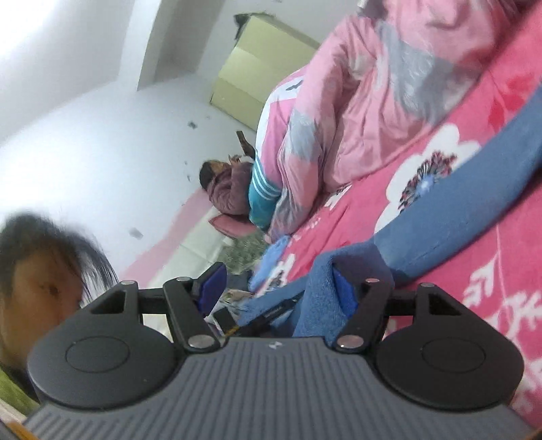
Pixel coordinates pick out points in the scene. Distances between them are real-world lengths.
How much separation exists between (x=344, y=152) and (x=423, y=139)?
11.69 inches

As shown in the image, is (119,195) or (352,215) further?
(119,195)

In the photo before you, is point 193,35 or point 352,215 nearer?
point 352,215

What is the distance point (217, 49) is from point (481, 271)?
3.07 meters

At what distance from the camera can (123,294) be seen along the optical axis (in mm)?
78

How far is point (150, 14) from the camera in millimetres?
1642

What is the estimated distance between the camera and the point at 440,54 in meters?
0.34

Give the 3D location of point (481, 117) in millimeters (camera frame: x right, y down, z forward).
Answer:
(346, -158, 300)

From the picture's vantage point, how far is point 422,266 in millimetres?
259

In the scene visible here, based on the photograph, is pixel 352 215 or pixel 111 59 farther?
pixel 111 59

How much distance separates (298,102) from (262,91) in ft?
5.13

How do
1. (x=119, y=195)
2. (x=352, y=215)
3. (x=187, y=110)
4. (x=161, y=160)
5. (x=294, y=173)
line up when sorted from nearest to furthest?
(x=352, y=215), (x=294, y=173), (x=119, y=195), (x=161, y=160), (x=187, y=110)

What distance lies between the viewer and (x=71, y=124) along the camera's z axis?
1.42 metres

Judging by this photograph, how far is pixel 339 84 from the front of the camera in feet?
2.31

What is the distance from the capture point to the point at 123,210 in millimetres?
1385

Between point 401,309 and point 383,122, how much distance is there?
0.56 m

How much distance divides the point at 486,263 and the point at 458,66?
39.0 cm

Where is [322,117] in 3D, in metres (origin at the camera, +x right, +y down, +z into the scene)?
(0.142, -0.288, 0.732)

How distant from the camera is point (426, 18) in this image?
0.34 m

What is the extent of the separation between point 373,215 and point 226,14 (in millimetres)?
2816

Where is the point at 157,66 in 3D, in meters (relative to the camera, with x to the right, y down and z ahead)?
(-1.272, -1.560, 2.196)

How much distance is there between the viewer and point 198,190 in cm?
165.7

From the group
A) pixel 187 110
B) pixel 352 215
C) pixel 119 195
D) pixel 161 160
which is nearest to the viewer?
pixel 352 215
